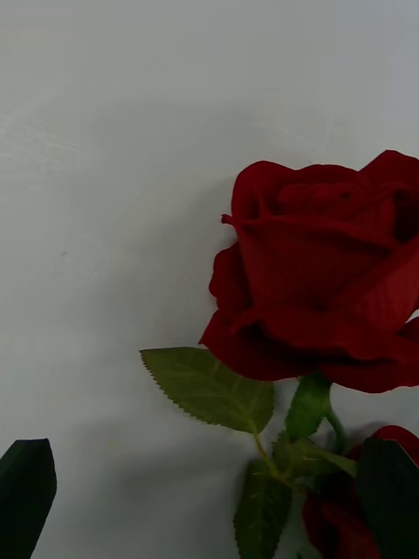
From this vantage point, how far off is the spot at (x=161, y=430)?
About 15.2 cm from the camera.
From this vantage point, how far off is the spot at (x=319, y=402)?
About 10.2 cm from the camera.
From this vantage point, how far off is the spot at (x=382, y=379)?
About 9.3 cm from the camera.
From this vantage point, how far off is the spot at (x=204, y=47)?
About 13.9 cm from the camera.
From this vantage point, how far off is the spot at (x=155, y=358)?
About 11.9 cm from the camera.
From this vantage point, how far off is the spot at (x=209, y=536)?
About 16.3 cm from the camera.
Please report the distance between the lens and the spot at (x=175, y=265).
14.5 cm or so.
